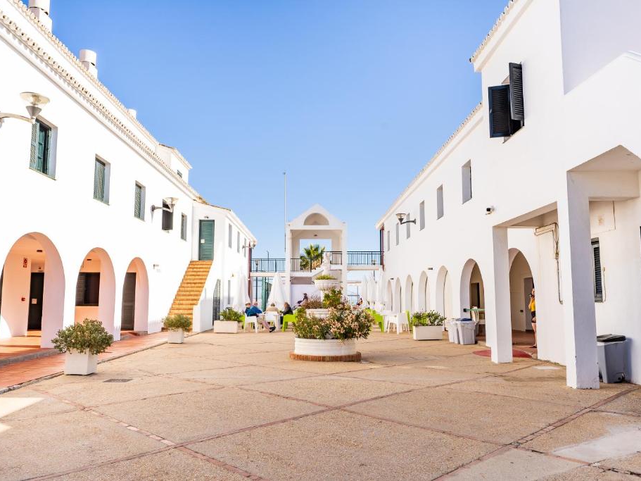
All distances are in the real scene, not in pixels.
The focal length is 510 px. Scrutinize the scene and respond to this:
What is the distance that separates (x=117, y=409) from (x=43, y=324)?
6.42 metres

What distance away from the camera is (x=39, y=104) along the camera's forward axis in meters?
8.51

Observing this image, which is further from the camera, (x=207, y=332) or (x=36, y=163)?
(x=207, y=332)

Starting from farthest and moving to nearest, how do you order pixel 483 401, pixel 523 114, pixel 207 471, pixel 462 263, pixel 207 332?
pixel 207 332
pixel 462 263
pixel 523 114
pixel 483 401
pixel 207 471

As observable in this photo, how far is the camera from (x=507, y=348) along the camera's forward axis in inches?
383

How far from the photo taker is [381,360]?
10.1 metres

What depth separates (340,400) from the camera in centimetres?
613

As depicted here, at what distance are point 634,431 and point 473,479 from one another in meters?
2.23

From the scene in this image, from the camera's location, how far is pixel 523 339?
1491 cm

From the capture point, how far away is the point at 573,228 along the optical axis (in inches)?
277

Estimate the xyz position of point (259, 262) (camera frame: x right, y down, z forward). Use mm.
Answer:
(-4105, 1464, 34120)

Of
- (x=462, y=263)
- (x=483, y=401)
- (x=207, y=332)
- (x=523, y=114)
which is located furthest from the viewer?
(x=207, y=332)

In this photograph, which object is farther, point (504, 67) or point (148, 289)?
point (148, 289)

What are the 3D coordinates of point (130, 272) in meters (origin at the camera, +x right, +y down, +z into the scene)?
(-6.46, 1.10, 17.22)

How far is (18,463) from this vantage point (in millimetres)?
3737

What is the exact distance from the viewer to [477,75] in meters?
11.6

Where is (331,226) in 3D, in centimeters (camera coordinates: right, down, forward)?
(59, -74, 2717)

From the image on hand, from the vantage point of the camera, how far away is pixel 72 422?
16.4 ft

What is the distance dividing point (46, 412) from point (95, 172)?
845 centimetres

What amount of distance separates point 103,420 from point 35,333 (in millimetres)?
11863

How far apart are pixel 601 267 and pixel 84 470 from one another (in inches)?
301

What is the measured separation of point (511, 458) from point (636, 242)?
15.4ft

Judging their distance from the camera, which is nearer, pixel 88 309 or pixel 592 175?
pixel 592 175
